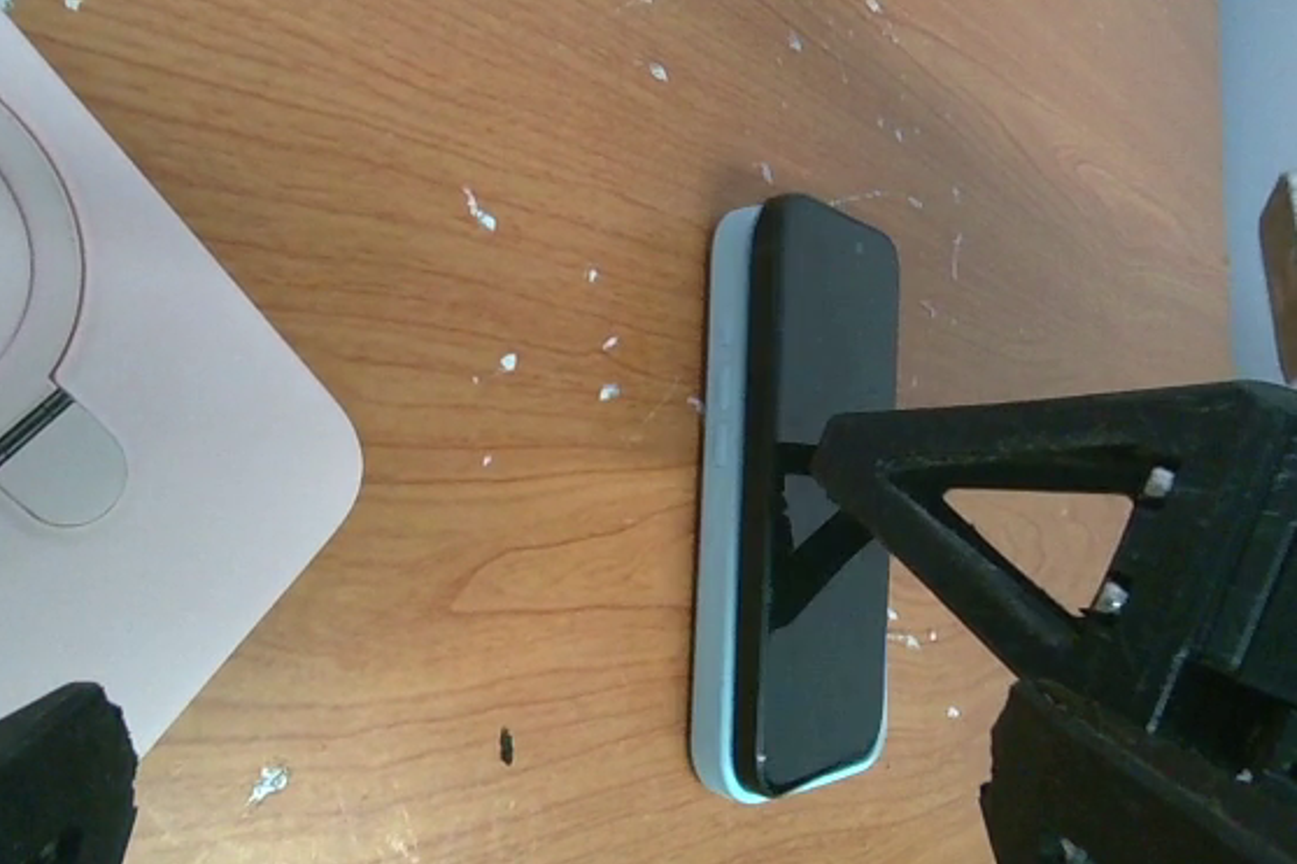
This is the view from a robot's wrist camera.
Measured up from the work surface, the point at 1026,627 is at 8.3 centimeters.
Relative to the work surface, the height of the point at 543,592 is 0.0 centimeters.
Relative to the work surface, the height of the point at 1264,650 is 11.5 centimeters.
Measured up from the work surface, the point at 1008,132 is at 0.0 centimeters.
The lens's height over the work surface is 14.7 centimeters.
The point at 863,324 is 2.1 centimeters above the work surface.
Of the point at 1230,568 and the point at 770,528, the point at 770,528 is lower.
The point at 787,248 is 2.2 centimeters above the work surface.
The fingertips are 7.6 centimeters off the work surface.
